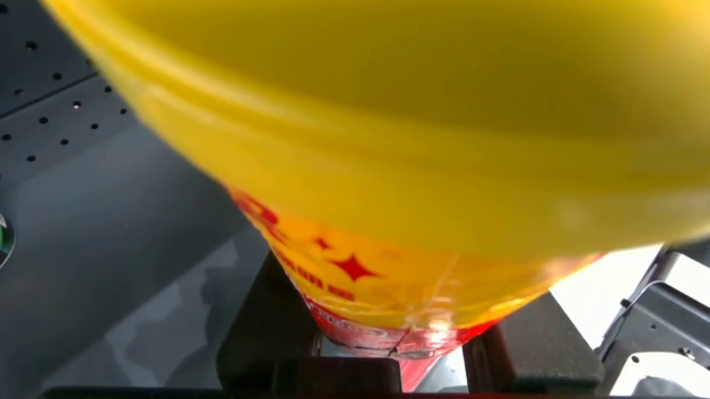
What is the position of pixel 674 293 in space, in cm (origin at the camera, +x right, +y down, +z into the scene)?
(33.7, 9.9, 38.2)

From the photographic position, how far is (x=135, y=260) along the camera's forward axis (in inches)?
10.00

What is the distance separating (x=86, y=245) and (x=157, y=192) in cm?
5.9

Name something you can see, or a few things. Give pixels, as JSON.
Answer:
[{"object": "large chip can", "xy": [389, 129]}]

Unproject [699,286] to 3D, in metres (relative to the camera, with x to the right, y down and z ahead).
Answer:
(0.365, 0.092, 0.384)

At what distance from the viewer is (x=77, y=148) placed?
11.45 inches

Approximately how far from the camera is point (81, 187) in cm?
27.8

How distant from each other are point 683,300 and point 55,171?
0.595 meters

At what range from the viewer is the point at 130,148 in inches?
11.82

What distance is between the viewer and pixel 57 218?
26.3 centimetres

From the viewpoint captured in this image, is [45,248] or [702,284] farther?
[702,284]

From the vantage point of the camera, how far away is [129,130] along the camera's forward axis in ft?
1.013

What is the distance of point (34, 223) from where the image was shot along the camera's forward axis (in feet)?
0.851

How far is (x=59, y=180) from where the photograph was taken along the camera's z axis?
278mm

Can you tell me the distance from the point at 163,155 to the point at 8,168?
0.104 meters

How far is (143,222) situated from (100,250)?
0.032 metres
